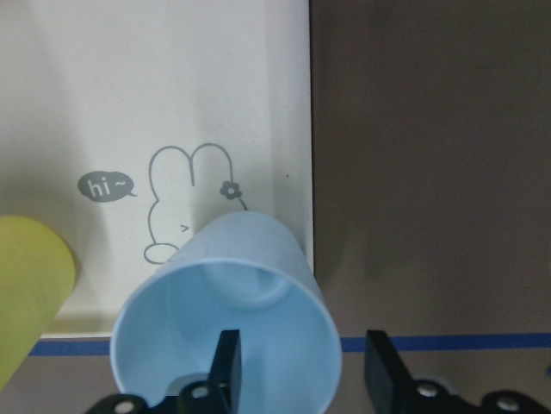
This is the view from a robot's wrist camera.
Guess how far point (377,308) is from the lens. Measure in centimeters. Just the number.
22.1
the depth at point (240,378), in centimeters? Just the number.
14.8
how far away is point (104,390) from the camera in this shot
Measure in centimeters. Just the number.
24.0
Please report the distance between the lens and point (260,206). Measure in centimeters. Just the number.
20.3
What's the distance from my viewpoint to point (83,92), in centimeters? Just the number.
18.8
Let me check the distance from point (377,308) to point (179,199). Measure in centimeters. Just the number.
12.2
